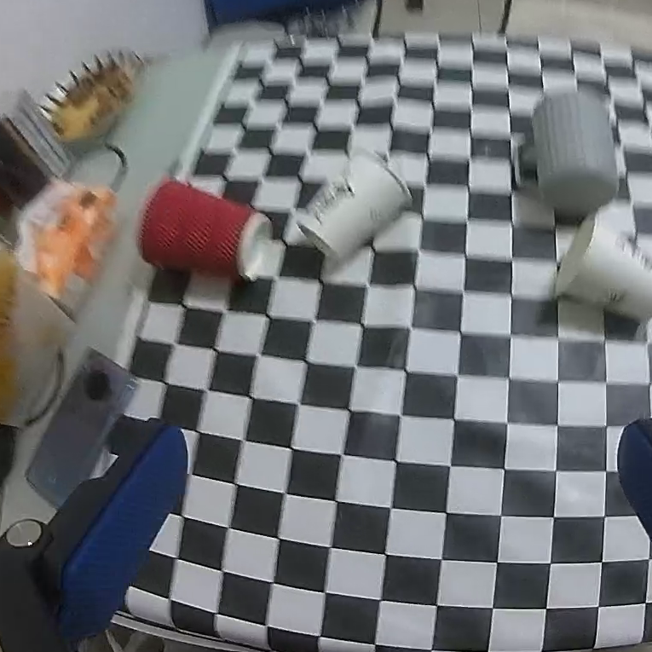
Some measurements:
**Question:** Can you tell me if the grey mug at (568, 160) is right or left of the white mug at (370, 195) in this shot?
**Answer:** right

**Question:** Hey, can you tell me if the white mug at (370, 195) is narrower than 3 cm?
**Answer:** nope

